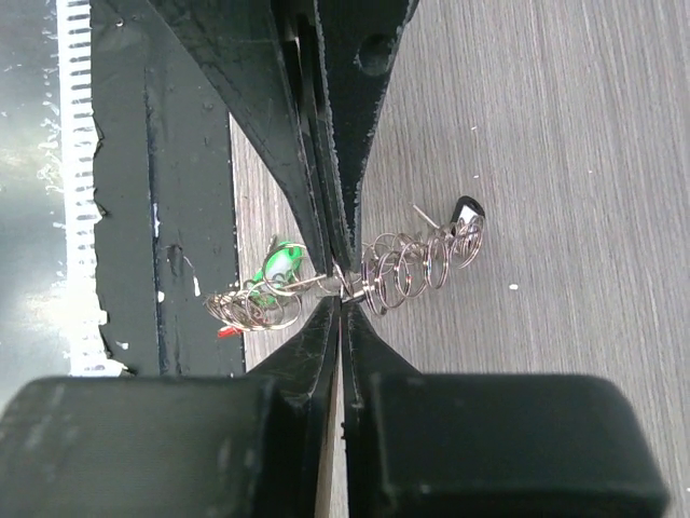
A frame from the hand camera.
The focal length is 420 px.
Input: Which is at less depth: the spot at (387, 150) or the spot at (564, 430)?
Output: spot at (564, 430)
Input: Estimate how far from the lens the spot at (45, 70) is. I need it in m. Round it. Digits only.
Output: 0.31
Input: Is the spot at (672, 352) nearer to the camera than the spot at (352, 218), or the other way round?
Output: spot at (352, 218)
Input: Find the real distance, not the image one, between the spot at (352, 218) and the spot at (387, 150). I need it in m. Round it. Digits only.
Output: 0.19
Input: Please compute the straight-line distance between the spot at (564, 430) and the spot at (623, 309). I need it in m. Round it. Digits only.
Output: 0.30
